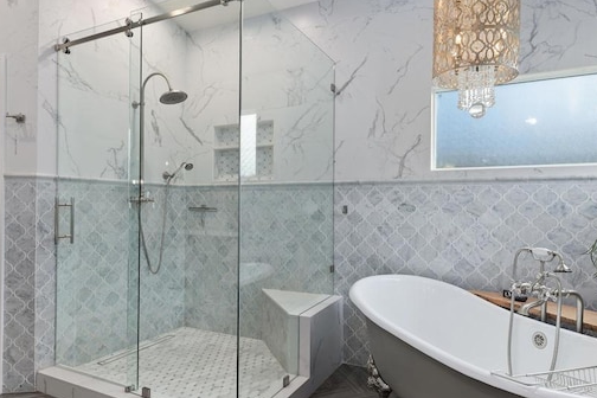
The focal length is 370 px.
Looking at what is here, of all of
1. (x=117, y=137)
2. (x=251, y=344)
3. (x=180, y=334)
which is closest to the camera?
(x=251, y=344)

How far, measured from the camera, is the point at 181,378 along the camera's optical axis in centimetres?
216

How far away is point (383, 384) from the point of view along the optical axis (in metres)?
2.05

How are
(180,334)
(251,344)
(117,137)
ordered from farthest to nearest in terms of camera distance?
(117,137) > (180,334) > (251,344)

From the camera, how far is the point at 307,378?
2.28 metres

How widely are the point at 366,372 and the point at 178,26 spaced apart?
8.57 feet

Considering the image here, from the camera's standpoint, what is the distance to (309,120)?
265 cm

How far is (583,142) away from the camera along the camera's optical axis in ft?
7.67

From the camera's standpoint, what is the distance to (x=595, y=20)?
2.27m

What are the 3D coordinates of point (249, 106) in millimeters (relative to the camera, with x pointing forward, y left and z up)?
(1953, 255, 484)

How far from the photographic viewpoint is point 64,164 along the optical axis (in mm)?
2529

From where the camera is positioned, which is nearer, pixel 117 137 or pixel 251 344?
pixel 251 344

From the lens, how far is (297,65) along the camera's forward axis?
8.26 feet

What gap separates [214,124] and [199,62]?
14.9 inches

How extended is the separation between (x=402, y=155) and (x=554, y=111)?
3.34 feet

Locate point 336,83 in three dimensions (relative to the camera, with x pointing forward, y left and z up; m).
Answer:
(2.99, -0.31, 0.93)

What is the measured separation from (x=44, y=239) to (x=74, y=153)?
1.98 feet

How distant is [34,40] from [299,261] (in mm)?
2199

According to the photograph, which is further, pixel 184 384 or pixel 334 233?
pixel 334 233

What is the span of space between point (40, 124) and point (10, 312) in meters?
1.20

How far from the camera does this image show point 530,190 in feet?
7.78

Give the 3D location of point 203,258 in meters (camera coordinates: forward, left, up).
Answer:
(2.12, 0.54, -0.34)

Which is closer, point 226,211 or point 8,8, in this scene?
point 226,211
